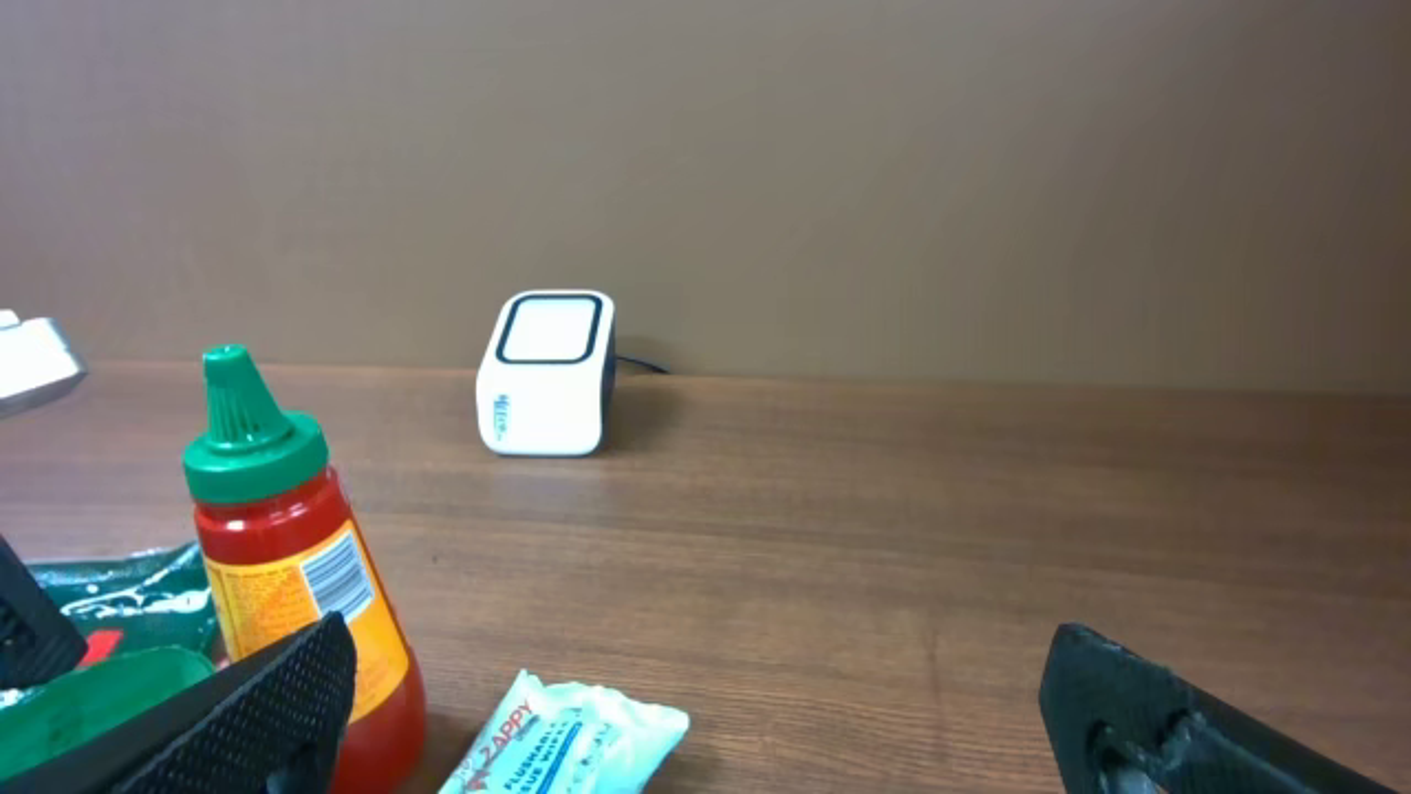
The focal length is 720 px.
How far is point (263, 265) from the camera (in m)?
0.65
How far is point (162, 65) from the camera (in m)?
0.58
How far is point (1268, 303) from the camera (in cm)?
55.9
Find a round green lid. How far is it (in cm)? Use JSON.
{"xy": [256, 453], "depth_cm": 21.9}
